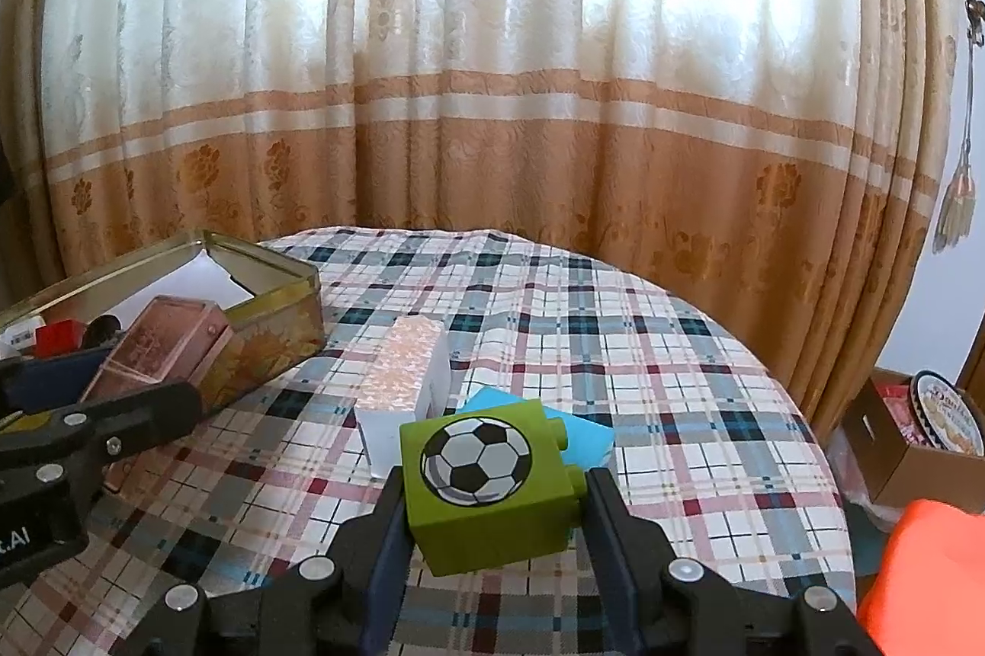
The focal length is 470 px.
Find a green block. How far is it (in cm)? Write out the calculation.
Pixel: (489, 488)
Endpoints: (406, 503), (581, 471)
Apparent size = √((581 − 406)² + (503 − 471)²) = 178 px
Physical size ≈ 4.1 cm
Distance = focal length × physical size / apparent size = 470 × 4.1 / 178 = 10.8 cm
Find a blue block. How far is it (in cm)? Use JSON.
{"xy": [591, 443], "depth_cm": 17.9}
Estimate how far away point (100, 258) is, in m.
0.75
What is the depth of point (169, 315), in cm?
14.0
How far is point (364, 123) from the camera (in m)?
0.60
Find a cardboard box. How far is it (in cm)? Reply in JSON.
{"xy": [874, 443], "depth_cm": 64.2}
